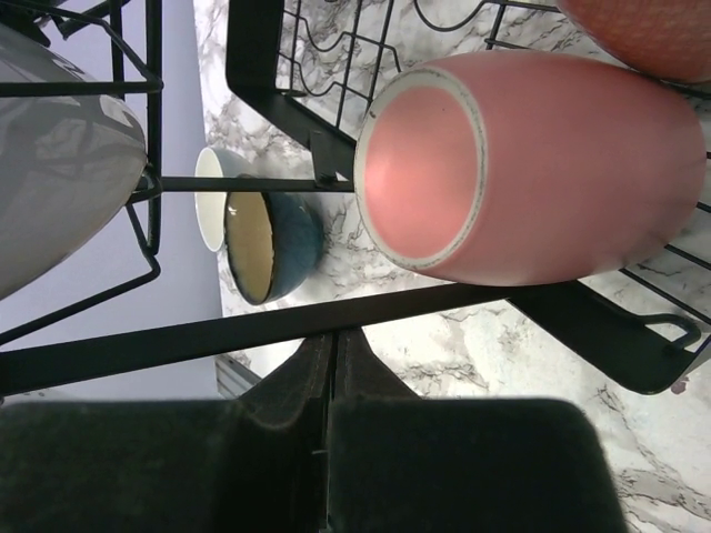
What is the distance between the camera and point x=139, y=501? 1.2 in.
Of point x=558, y=41 and point x=250, y=394, which one is farther from the camera? Point x=558, y=41.
How far is point x=254, y=374 from where the picture was taken? 25.1 in.
